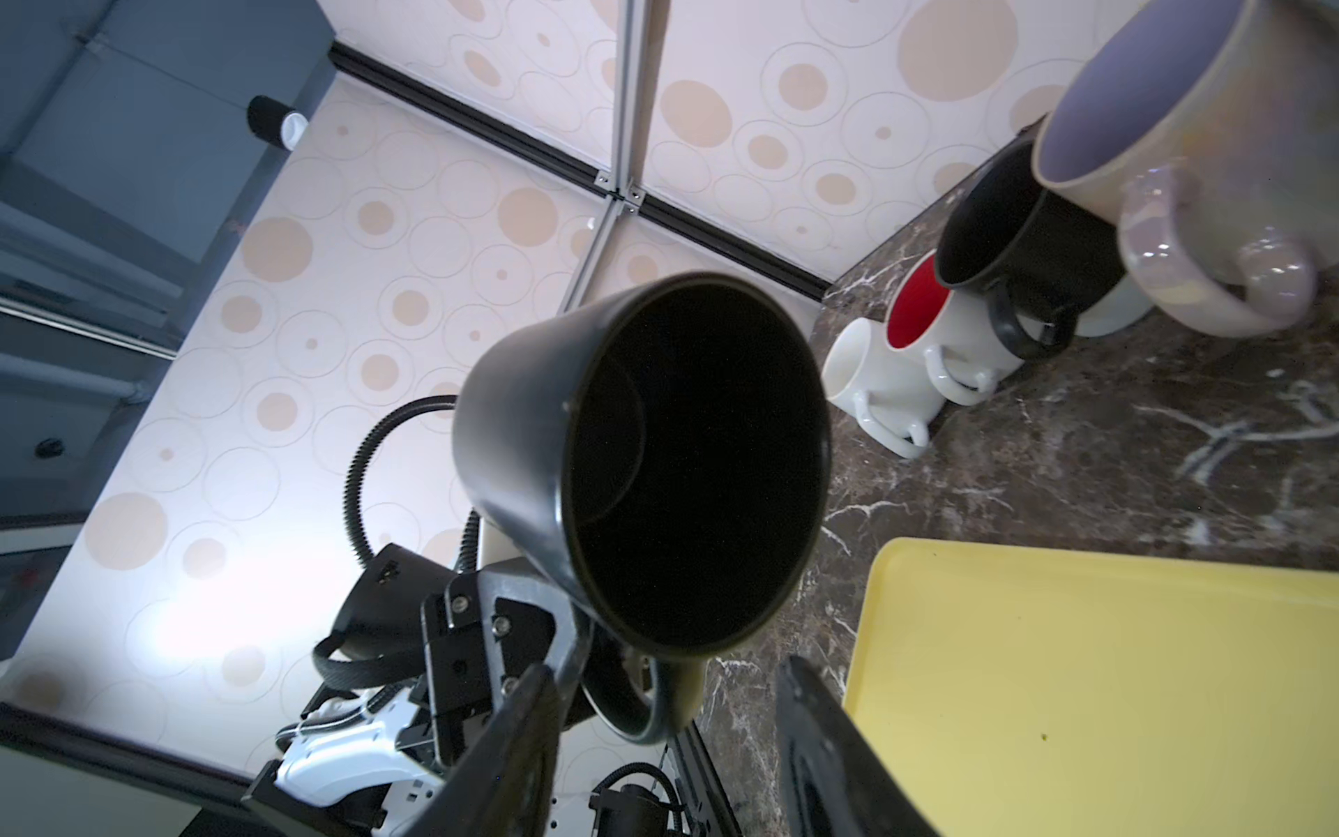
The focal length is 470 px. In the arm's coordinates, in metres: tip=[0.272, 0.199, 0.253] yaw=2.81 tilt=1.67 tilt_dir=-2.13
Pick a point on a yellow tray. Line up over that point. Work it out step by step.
Yellow tray: at (1076, 692)
Where the gripper would land: (663, 681)
Error right in the image ≈ -0.016 m (as if seen from straight overhead; perspective puts the point's pixel right of the landing spot)
Error up in the image ≈ 0.123 m (as if seen from straight overhead; perspective puts the point's pixel below the landing spot)
Image right, in the arm's axes = (cos(yaw), sin(yaw)) = (cos(2.81), sin(2.81)) = (-0.946, 0.326)
Image up, in the arm's axes = (-sin(yaw), cos(yaw)) = (-0.326, -0.946)
Move = error right × image right + error up × image up = -0.016 × (-0.946, 0.326) + 0.123 × (-0.326, -0.946) = (-0.025, -0.122) m
Target = tip + move = (0.272, 0.199) + (-0.025, -0.122) = (0.247, 0.077) m
Length of the move = √((-0.025)² + (-0.122)²) = 0.125 m
Lined up to begin with (within 0.02 m)? 0.125 ≥ 0.02, so no
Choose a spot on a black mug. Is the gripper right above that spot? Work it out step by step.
Black mug: at (1029, 251)
Where the gripper would land: (663, 681)
Error right in the image ≈ 0.173 m
Error up in the image ≈ 0.192 m
Image right, in the arm's axes = (cos(yaw), sin(yaw)) = (cos(2.81), sin(2.81)) = (-0.946, 0.326)
Image up, in the arm's axes = (-sin(yaw), cos(yaw)) = (-0.326, -0.946)
Move = error right × image right + error up × image up = 0.173 × (-0.946, 0.326) + 0.192 × (-0.326, -0.946) = (-0.226, -0.125) m
Target = tip + move = (0.272, 0.199) + (-0.226, -0.125) = (0.046, 0.074) m
Length of the move = √((-0.226)² + (-0.125)²) = 0.258 m
Lined up (within 0.02 m)? 0.258 ≥ 0.02, so no
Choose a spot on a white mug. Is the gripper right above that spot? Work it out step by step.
White mug: at (936, 329)
Where the gripper would land: (663, 681)
Error right in the image ≈ 0.131 m
Error up in the image ≈ 0.268 m
Image right, in the arm's axes = (cos(yaw), sin(yaw)) = (cos(2.81), sin(2.81)) = (-0.946, 0.326)
Image up, in the arm's axes = (-sin(yaw), cos(yaw)) = (-0.326, -0.946)
Move = error right × image right + error up × image up = 0.131 × (-0.946, 0.326) + 0.268 × (-0.326, -0.946) = (-0.211, -0.211) m
Target = tip + move = (0.272, 0.199) + (-0.211, -0.211) = (0.061, -0.012) m
Length of the move = √((-0.211)² + (-0.211)²) = 0.298 m
Lined up (within 0.02 m)? 0.298 ≥ 0.02, so no
